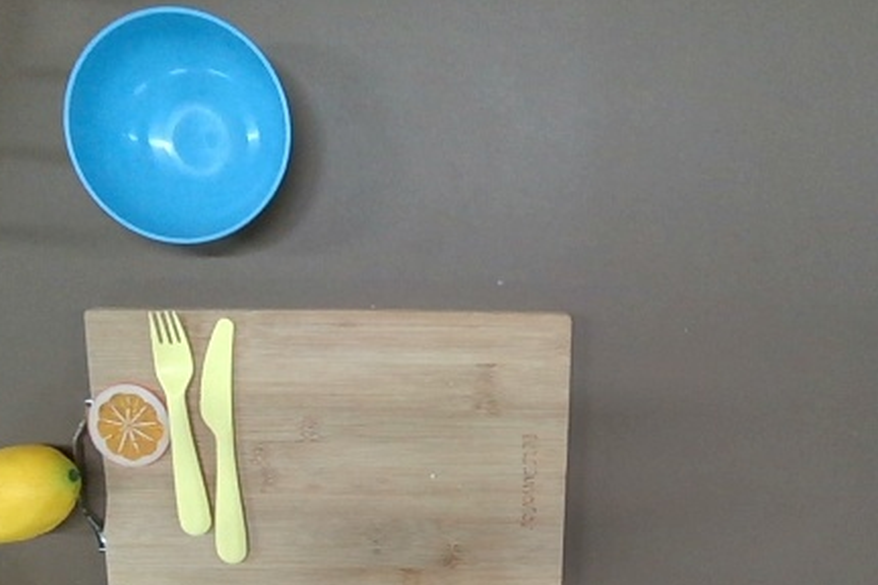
Question: Horizontal direction for moving the orange at <124, 417> to the cutting board at <401, 433>? (left/right)
A) left
B) right
Answer: B

Question: Is the orange at <124, 417> too wide to fit between gripper fingers that open to 4.2 inches?
A) No
B) Yes
Answer: A

